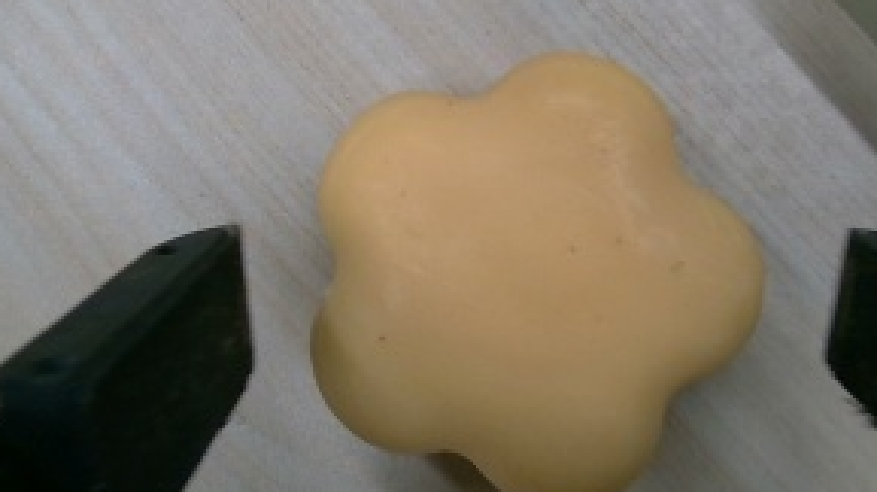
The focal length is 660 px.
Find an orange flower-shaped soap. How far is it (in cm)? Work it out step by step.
Pixel: (532, 274)
Edge pixels: (379, 445), (655, 98)
Size in the image = sqrt((655 - 379)^2 + (445 - 98)^2) = 443 px
Real size ≈ 6.0 cm
Depth = focal length * real size / size in the image = 660 * 6.0 / 443 = 8.9 cm
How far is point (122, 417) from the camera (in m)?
0.062
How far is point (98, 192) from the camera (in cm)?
12.3
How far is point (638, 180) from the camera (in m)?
0.091
